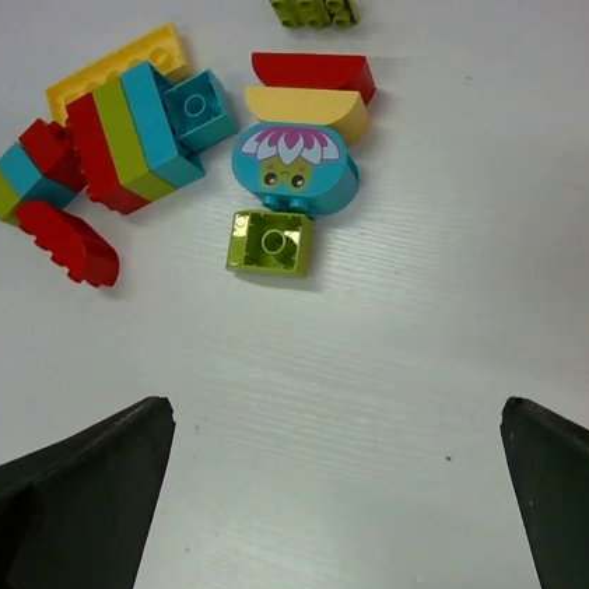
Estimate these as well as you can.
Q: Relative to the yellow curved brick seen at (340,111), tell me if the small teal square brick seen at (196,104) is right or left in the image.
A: Left.
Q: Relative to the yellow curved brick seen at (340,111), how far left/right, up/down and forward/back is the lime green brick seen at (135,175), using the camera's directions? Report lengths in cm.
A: Left 11.3 centimetres, then down 2.5 centimetres, then forward 2.6 centimetres.
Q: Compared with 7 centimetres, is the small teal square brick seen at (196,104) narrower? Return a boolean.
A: True
